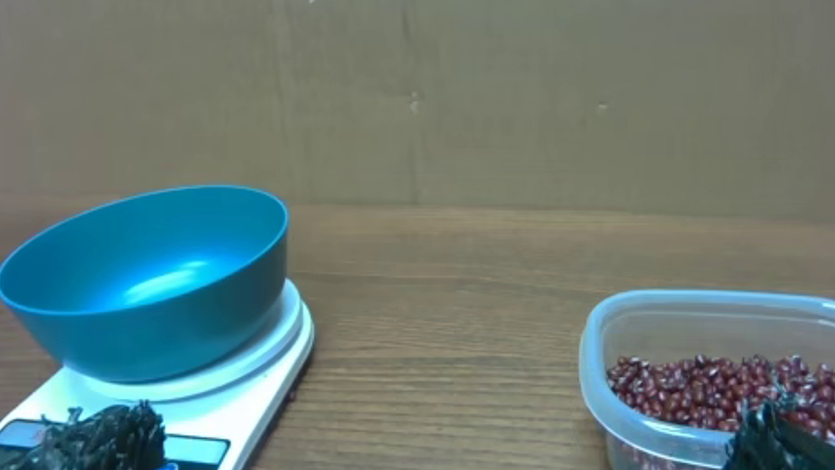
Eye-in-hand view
[request] The blue bowl at x=137, y=316 would end up on which side, left or right, if the picture were turned through 360°?
[reply] Left.
[request] If you ran np.flipud on the photo, which side would the white scale at x=218, y=405 appear on, right or left?
[reply] Left.
